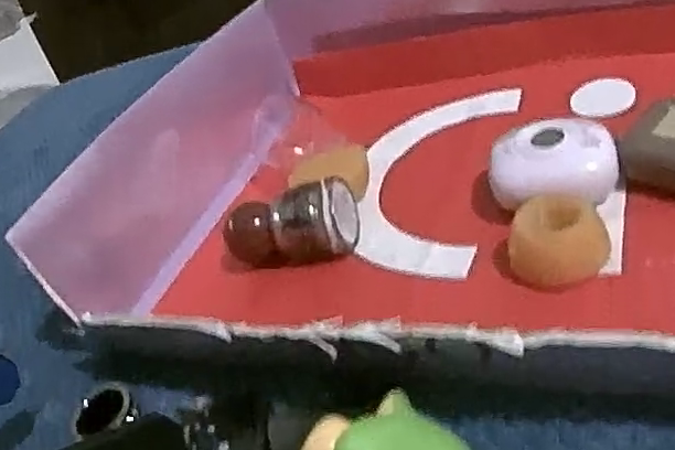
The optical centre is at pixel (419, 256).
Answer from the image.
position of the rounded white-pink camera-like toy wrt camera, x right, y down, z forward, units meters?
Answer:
(0.048, -0.047, 0.246)
